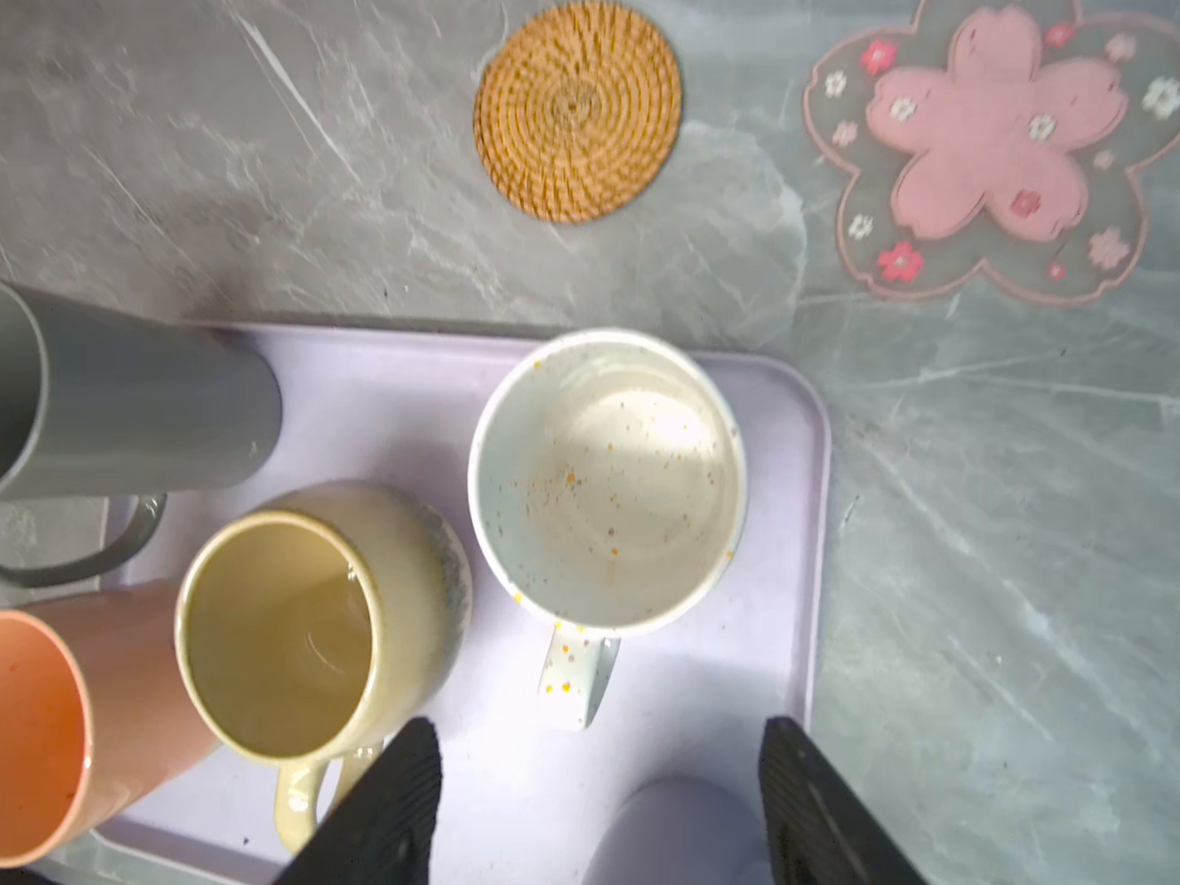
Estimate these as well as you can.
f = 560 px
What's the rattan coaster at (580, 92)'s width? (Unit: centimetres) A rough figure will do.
11 centimetres
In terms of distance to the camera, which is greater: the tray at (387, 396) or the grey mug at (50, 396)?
The tray, I'd say.
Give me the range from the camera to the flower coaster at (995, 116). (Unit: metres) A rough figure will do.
Looks like 0.25 metres.
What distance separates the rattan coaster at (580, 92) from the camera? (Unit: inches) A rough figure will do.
The rattan coaster at (580, 92) sits about 11 inches away.
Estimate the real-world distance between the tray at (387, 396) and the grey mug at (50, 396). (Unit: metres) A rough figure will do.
About 0.13 metres.
